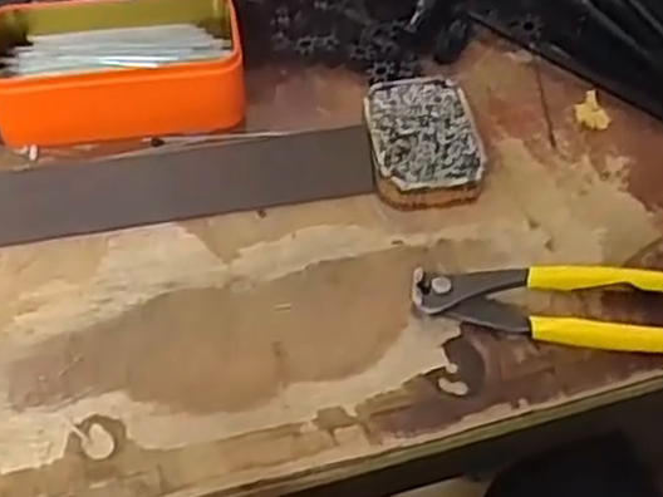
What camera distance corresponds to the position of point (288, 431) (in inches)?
16.37

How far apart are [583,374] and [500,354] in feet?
0.131

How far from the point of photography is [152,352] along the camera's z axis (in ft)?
1.453

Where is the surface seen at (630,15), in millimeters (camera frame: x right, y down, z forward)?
(191, -149, 574)

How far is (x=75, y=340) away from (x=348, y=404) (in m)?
0.138

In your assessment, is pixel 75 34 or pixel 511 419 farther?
pixel 75 34

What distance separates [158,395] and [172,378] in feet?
0.037

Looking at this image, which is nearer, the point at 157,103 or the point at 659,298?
the point at 659,298

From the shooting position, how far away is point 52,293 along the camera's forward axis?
463mm

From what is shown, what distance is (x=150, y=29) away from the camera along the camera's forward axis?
56.4cm

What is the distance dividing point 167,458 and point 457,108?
0.839 feet

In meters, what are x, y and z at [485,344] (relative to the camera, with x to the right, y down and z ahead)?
(0.076, 0.047, 0.444)

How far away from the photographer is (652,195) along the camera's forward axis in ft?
1.671

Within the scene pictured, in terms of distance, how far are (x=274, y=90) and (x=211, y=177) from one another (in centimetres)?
10.0

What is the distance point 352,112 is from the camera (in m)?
0.554

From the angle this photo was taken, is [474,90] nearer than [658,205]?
No

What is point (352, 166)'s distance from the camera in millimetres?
509

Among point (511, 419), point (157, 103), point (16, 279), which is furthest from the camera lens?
point (157, 103)

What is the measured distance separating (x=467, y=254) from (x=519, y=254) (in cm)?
2.7

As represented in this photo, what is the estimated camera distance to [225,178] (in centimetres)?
49.4

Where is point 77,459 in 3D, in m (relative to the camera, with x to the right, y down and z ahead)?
(-0.113, 0.094, 0.404)

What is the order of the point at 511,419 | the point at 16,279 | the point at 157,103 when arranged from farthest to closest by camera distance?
the point at 157,103, the point at 16,279, the point at 511,419

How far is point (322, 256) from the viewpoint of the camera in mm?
482
